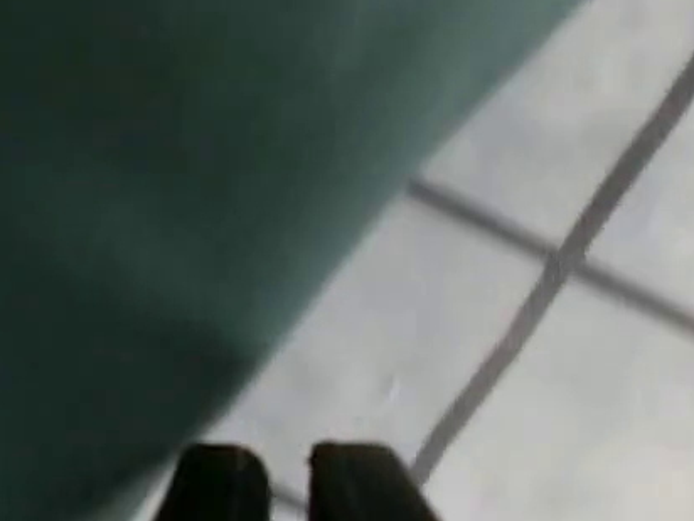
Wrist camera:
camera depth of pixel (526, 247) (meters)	0.150
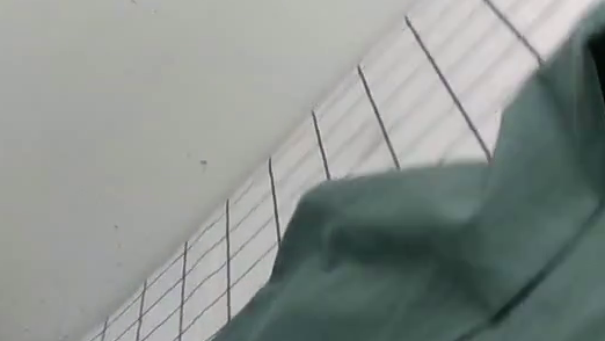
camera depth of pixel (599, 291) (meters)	0.411
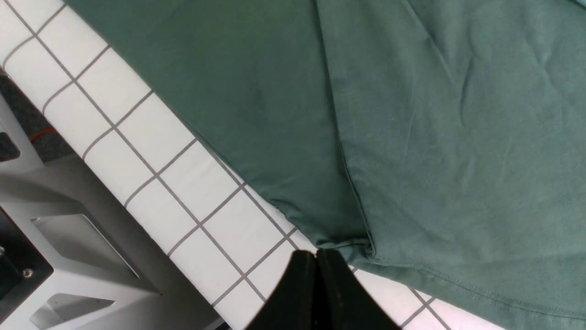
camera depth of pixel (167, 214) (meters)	0.307
